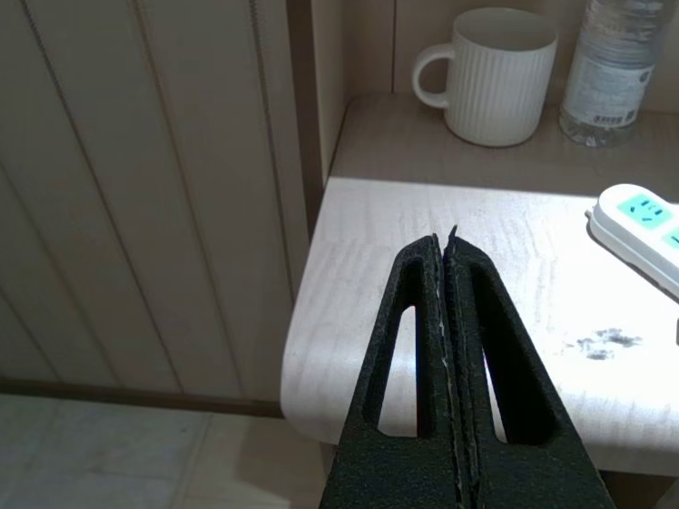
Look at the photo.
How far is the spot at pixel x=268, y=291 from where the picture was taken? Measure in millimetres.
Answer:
916 millimetres
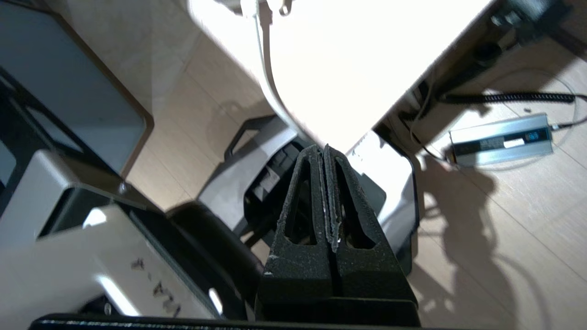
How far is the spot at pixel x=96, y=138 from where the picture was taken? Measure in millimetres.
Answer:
1133 millimetres
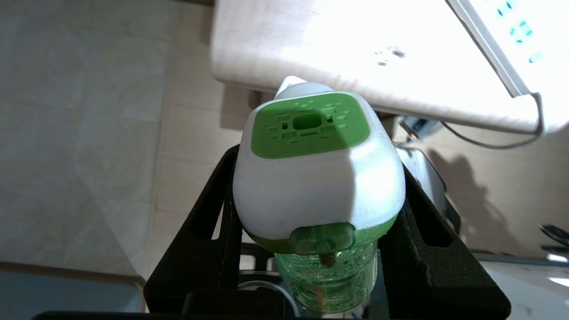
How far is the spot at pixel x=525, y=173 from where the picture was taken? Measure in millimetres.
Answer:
1182 millimetres
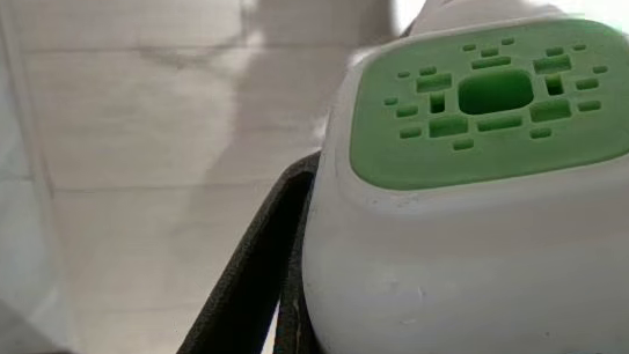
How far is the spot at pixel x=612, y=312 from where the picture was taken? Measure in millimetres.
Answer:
75 millimetres
